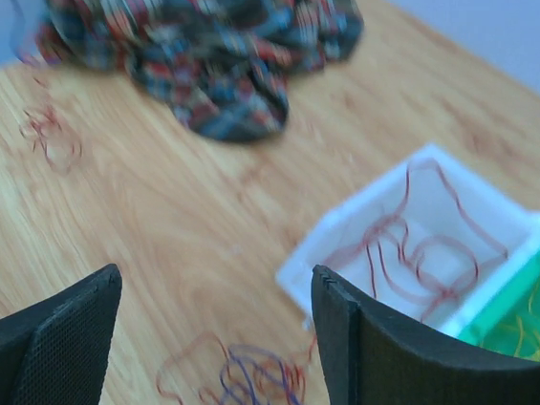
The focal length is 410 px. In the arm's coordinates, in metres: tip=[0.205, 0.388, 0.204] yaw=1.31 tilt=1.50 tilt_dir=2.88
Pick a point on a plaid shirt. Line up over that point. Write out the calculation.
Plaid shirt: at (210, 50)
Spot straight below the gripper: (208, 403)
Gap right in the picture ≈ -0.014 m
Gap up in the picture ≈ 0.354 m
Picture right, in the arm's axes = (cos(yaw), sin(yaw)) = (cos(1.31), sin(1.31)) = (0.258, 0.966)
Picture up, in the arm's axes = (-sin(yaw), cos(yaw)) = (-0.966, 0.258)
Move = gap right · picture right + gap up · picture up = -0.014 · (0.258, 0.966) + 0.354 · (-0.966, 0.258) = (-0.346, 0.078) m
Target = tip + move = (0.205, 0.388) + (-0.346, 0.078) = (-0.141, 0.466) m
Length of the move = √((-0.346)² + 0.078²) = 0.355 m
Lined up already (within 0.02 m)? 0.355 ≥ 0.02, so no
